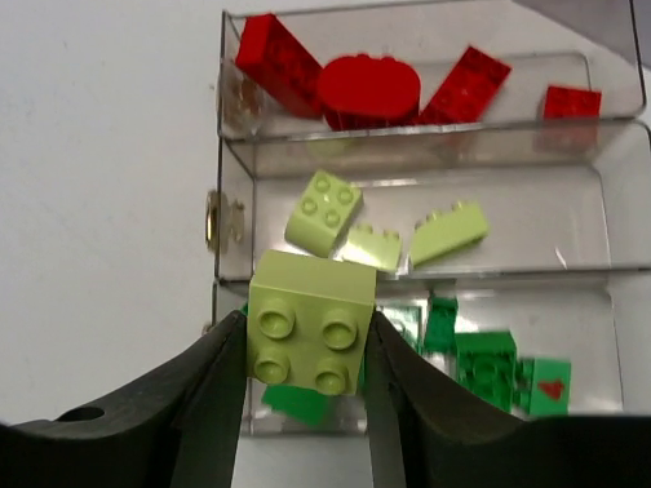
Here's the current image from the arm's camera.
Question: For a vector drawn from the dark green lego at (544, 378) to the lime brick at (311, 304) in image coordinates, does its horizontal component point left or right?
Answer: left

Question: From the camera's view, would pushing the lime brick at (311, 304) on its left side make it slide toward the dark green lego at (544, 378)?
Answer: yes

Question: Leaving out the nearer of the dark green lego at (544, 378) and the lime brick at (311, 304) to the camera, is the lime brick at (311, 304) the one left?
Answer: no

